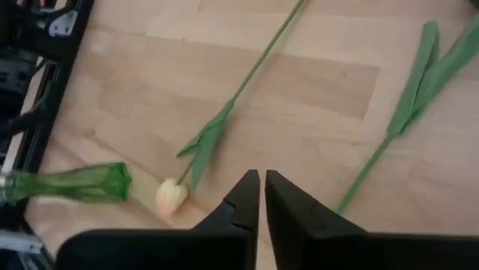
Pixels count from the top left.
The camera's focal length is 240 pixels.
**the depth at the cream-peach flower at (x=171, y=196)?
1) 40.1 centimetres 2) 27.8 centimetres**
2)

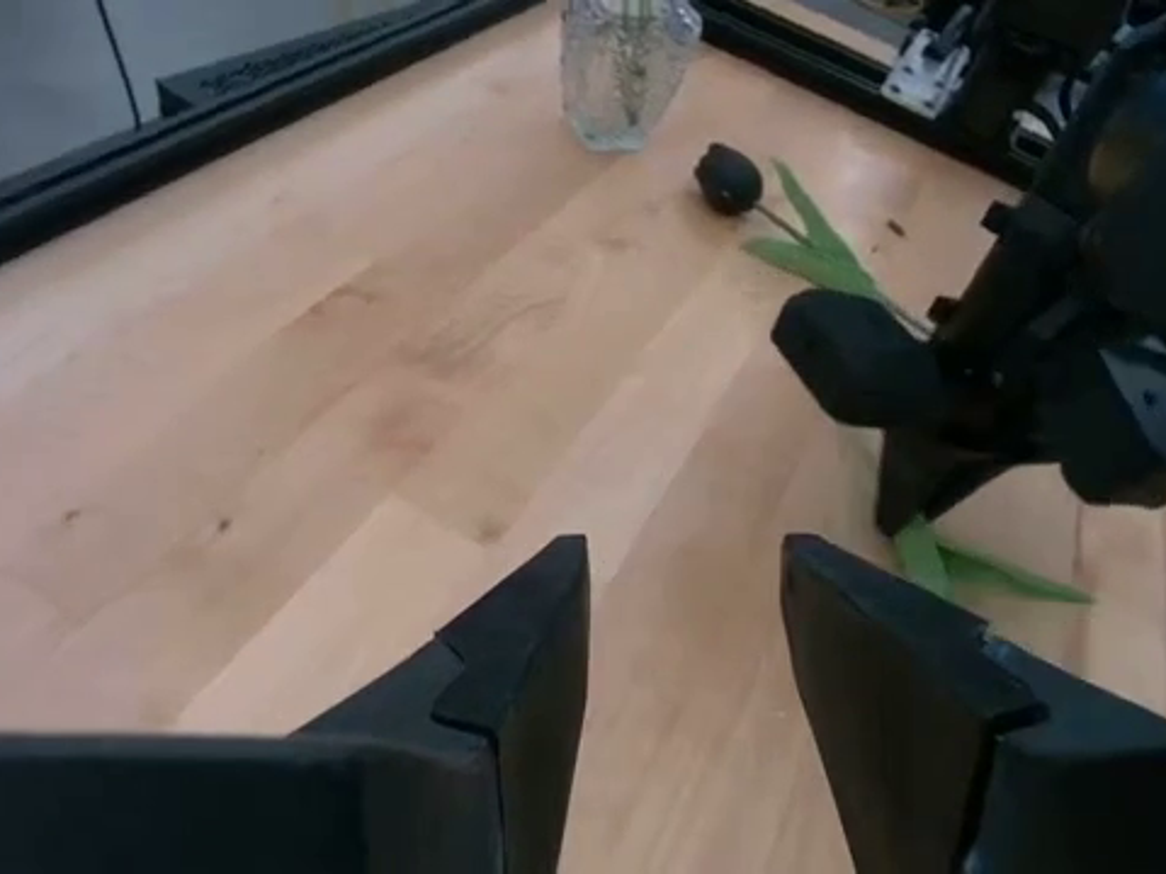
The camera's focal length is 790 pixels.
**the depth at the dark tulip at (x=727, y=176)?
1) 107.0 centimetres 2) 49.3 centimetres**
2)

